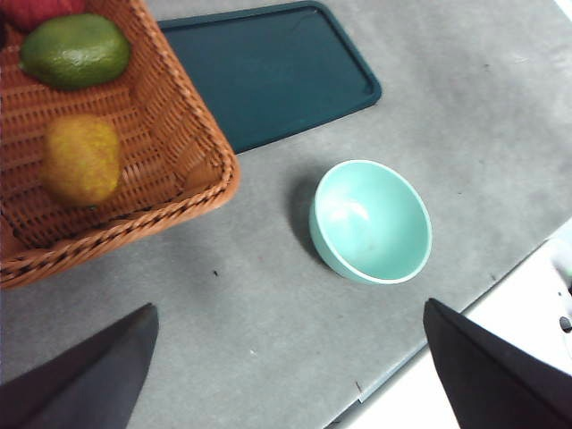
The yellowish fruit lies roughly 22.9 cm from the fingertips.
The basket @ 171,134 lies roughly 26.9 cm from the fingertips.
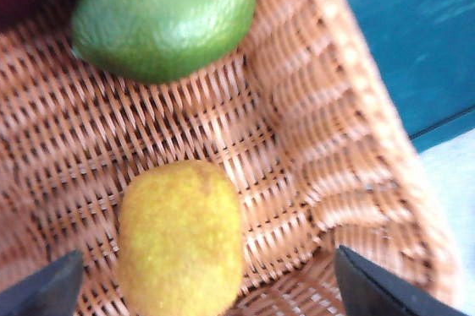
The green fruit lies roughly 9.5 cm from the fingertips.
The yellowish fruit lies roughly 2.9 cm from the fingertips.
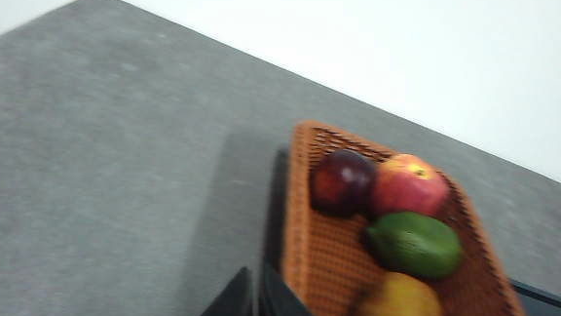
The red apple lies roughly 31.9 cm from the fingertips.
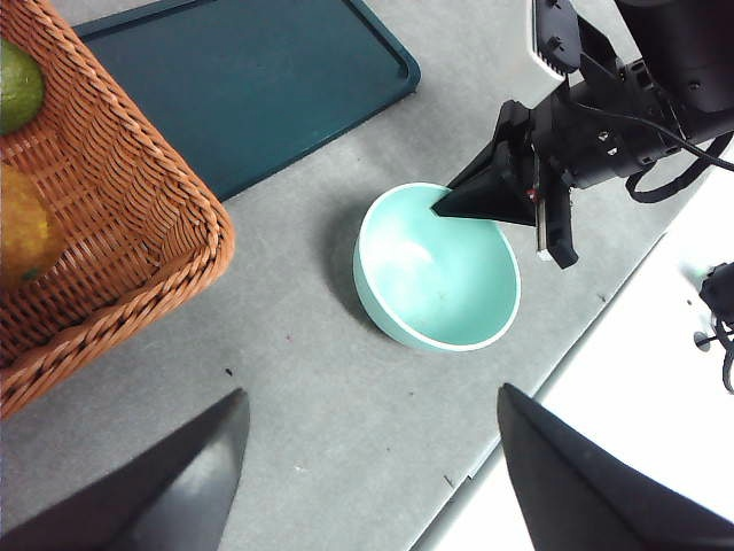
The dark teal flat plate @ 254,79 lies roughly 35.2 cm from the fingertips.
